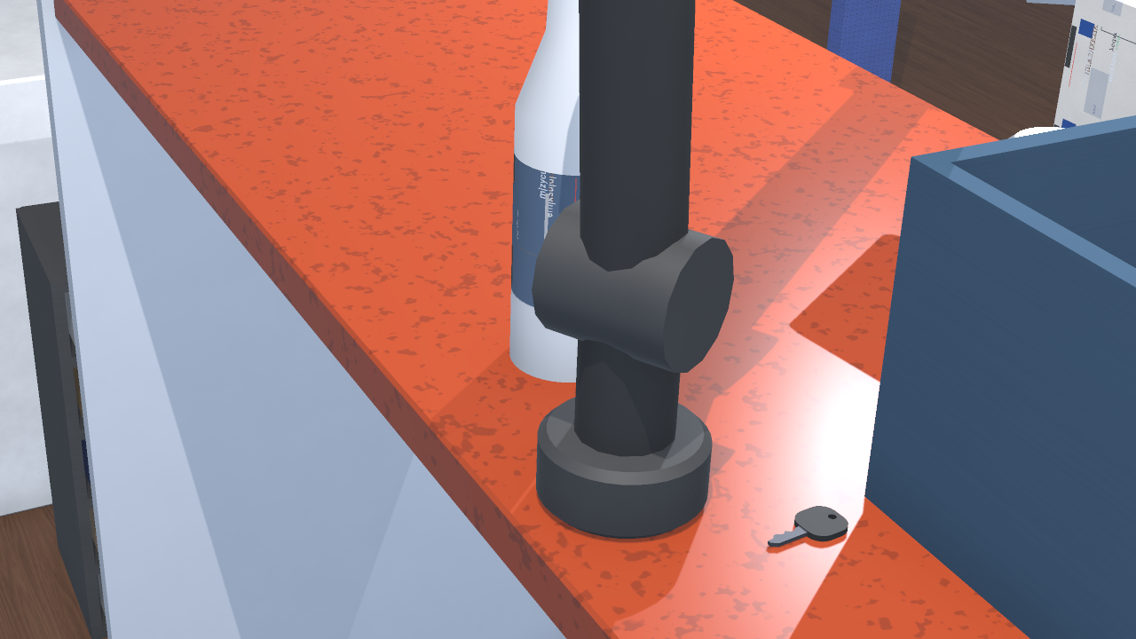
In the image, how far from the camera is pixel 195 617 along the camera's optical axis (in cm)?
179.7

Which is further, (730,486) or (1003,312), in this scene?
(730,486)

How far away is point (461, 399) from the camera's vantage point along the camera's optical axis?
869mm

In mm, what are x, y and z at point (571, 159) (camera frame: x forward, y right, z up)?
(830, 2, 77)

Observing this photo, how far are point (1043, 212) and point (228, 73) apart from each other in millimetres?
700

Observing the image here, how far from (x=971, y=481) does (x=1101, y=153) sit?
6.23 inches

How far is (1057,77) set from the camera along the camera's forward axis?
393.2 centimetres

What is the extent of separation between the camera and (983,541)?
28.75 inches

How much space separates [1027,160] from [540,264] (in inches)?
8.38

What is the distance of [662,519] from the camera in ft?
2.501

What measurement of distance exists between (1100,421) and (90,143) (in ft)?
3.555

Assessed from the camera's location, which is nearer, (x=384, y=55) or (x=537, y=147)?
(x=537, y=147)

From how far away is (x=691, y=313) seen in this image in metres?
0.729

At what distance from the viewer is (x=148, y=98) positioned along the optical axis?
4.021 feet

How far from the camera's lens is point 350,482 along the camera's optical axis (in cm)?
181.6

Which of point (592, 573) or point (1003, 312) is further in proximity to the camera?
point (592, 573)

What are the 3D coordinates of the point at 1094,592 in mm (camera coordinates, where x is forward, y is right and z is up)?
(673, 205, -106)
